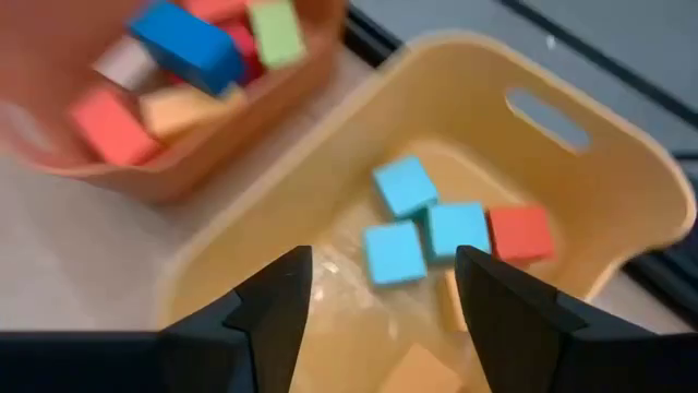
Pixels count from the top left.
The yellow bin at (611, 164) vs the orange bin at (164, 98), which is nearer the lens?
yellow bin
Please tell me the depth of the red cube at (519, 233) as seen from the camera. Use meters. No need to be exact. Just the number.
0.19
For my lab report, what is the width of the red cube at (519, 233)? Use meters. No need to be exact. Just the number.
0.03
